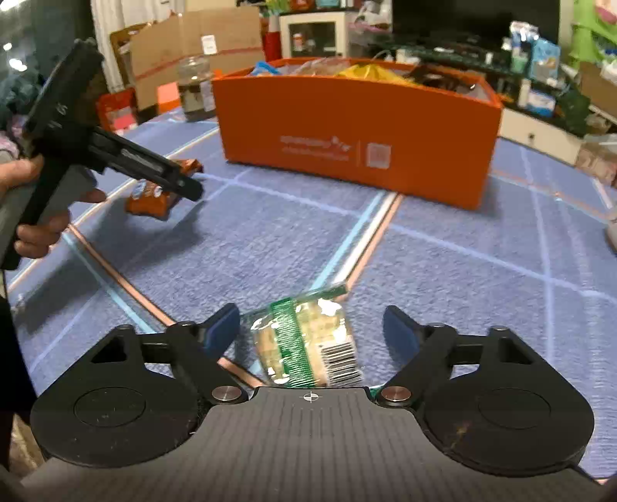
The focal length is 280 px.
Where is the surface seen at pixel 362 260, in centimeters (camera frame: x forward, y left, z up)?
(19.9, -3.3, -1.3)

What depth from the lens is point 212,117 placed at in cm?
49.3

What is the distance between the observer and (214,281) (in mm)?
190

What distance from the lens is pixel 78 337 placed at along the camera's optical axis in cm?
14.9

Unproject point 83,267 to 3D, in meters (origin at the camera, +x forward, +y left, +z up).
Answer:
(0.204, 0.217, -0.025)

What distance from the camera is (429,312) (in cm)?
16.3

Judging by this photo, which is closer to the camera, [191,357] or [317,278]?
[191,357]

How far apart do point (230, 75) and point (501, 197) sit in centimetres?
32.7

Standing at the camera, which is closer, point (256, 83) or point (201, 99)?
point (256, 83)

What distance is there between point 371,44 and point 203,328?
68.13 inches

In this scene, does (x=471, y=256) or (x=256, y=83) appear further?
(x=256, y=83)

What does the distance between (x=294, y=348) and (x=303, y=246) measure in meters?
0.095

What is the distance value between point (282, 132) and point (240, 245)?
123 mm

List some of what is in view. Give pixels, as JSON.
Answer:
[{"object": "clear green-striped snack packet", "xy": [309, 342]}]

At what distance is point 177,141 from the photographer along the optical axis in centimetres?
41.0

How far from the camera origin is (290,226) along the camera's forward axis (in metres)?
0.230

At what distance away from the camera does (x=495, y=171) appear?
295mm

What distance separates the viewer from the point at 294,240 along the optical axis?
0.218 m
